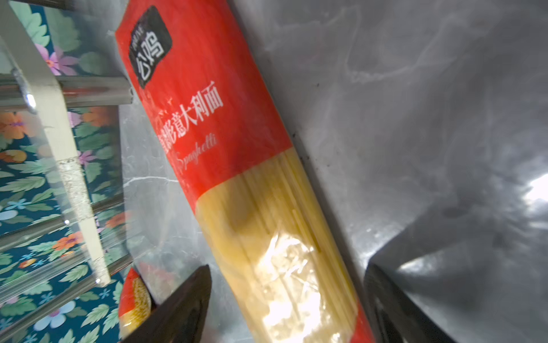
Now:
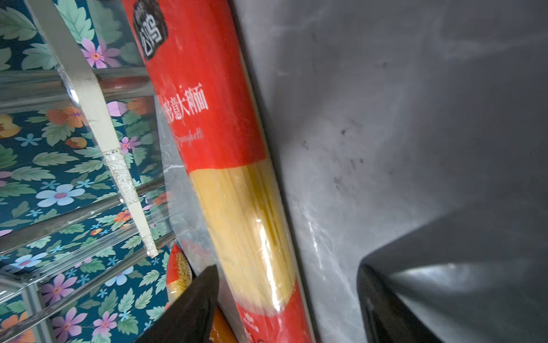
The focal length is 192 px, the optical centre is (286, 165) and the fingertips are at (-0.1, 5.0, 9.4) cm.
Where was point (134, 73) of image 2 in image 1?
[98, 82]
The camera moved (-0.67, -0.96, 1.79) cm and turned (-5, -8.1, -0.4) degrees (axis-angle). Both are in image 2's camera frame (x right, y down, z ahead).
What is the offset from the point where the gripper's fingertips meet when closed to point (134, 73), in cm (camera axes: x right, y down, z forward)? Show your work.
Same point in image 1: (98, 82)
Lens distortion: small
Corrected for the turn = (98, 82) rotated by (5, 8.1, 0.4) degrees = (140, 71)
Disparity in x = 140 - 134 = 6 px, too small to triangulate
Estimated depth ≈ 16.8 cm
Right of the camera ≈ -13.5 cm
Down from the camera ≈ -7.6 cm
From the fingertips = (right, down, depth) - fingertips = (-13.5, -7.6, 16.8) - (-0.1, 5.0, 9.4) = (-13.4, -12.6, 7.4) cm
Between the fingers? no
